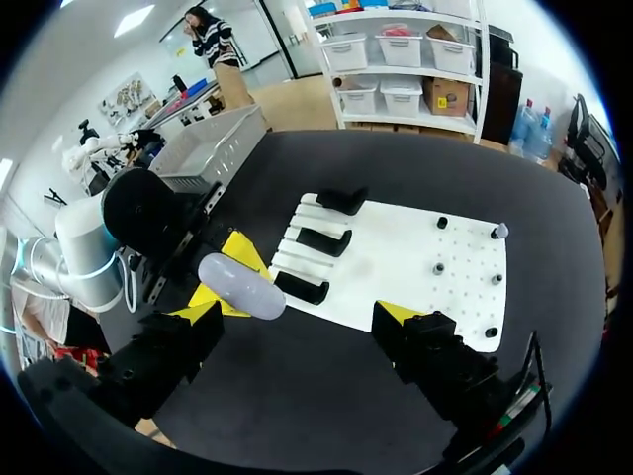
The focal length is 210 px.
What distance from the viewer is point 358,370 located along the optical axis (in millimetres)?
172

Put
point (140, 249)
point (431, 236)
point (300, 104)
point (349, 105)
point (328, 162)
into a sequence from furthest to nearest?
point (300, 104)
point (349, 105)
point (328, 162)
point (431, 236)
point (140, 249)

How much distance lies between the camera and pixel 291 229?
0.926 ft

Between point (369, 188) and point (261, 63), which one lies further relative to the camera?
point (261, 63)

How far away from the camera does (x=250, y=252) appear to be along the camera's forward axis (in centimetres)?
15.1

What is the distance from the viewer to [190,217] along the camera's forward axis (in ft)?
0.55

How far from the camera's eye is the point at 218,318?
9.9 centimetres

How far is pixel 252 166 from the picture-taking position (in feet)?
1.34

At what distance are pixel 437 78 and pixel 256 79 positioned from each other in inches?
129.90

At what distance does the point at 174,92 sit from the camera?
9.475 ft

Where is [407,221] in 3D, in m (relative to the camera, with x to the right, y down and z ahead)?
(0.127, -0.012, 0.234)

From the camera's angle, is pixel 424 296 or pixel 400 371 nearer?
pixel 400 371

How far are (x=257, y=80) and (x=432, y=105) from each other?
323.3cm

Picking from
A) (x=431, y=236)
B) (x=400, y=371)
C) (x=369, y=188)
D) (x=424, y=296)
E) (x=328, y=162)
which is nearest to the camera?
(x=400, y=371)

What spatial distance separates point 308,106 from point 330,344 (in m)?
2.43

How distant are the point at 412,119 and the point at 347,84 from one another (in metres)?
0.54

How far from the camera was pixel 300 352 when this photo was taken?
0.658 feet

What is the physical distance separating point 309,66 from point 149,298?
362.6cm

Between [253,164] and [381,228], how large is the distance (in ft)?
0.96

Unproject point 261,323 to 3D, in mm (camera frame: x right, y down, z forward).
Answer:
(-51, 112, 232)

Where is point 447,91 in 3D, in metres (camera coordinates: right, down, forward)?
(1.009, -0.981, 0.962)

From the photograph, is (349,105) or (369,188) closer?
(369,188)

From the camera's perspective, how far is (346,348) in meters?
0.19
